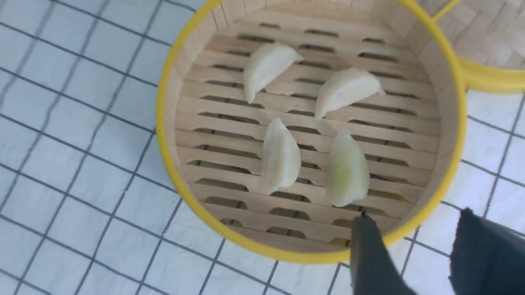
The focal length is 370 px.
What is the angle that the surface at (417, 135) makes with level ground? 33 degrees
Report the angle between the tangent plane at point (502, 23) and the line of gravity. 74 degrees
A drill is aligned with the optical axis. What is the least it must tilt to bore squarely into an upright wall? 78 degrees
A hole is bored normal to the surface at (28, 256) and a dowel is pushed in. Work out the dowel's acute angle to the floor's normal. 0 degrees
